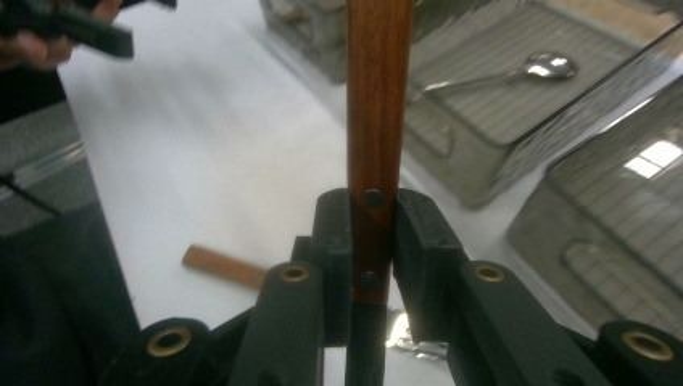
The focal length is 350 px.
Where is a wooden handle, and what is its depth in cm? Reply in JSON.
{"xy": [380, 18], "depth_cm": 7.0}
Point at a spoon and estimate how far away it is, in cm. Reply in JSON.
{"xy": [546, 65], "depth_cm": 32.7}
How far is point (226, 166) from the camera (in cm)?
30.7
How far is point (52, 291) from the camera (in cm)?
28.1
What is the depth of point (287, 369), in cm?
4.7
